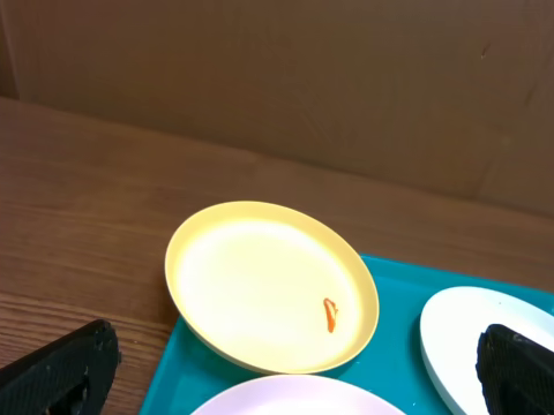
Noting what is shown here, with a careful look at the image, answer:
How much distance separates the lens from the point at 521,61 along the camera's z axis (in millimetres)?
504

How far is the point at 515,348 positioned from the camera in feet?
0.256

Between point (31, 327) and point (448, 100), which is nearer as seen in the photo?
point (31, 327)

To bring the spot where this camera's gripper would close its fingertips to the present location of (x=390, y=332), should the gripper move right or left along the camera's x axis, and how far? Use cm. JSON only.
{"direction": "right", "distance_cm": 9.7}

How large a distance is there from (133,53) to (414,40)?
15.93 inches

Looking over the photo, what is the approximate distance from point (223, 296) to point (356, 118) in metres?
0.373

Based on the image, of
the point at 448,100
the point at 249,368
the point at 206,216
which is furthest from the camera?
the point at 448,100

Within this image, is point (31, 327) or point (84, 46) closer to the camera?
point (31, 327)

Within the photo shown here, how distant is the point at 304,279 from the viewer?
349 mm

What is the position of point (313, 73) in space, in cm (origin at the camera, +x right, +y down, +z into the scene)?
(5.4, -19.6, 54.4)

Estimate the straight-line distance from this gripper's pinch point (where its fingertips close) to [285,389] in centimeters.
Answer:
17.0

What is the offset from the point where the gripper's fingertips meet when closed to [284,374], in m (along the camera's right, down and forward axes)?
(0.001, 0.078, 0.155)

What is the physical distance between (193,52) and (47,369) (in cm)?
54.6

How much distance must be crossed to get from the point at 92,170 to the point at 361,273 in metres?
0.344

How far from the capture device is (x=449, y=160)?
1.952 ft

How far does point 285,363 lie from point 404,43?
1.472ft

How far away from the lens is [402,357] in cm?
30.5

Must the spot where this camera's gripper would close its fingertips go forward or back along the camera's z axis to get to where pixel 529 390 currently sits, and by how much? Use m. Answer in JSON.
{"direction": "back", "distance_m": 0.022}

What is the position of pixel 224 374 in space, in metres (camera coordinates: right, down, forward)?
(-0.036, 0.117, 0.264)

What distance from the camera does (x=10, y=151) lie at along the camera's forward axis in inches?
18.44

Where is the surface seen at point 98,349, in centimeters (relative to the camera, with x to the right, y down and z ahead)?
(-4.1, 3.3, 8.9)

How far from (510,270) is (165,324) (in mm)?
409

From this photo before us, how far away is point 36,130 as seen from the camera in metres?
0.525

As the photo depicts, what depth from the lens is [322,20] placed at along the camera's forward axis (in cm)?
50.5

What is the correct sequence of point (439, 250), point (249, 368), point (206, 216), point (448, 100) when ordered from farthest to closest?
point (448, 100) → point (439, 250) → point (206, 216) → point (249, 368)

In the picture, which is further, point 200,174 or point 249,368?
point 200,174

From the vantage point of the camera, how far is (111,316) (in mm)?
291
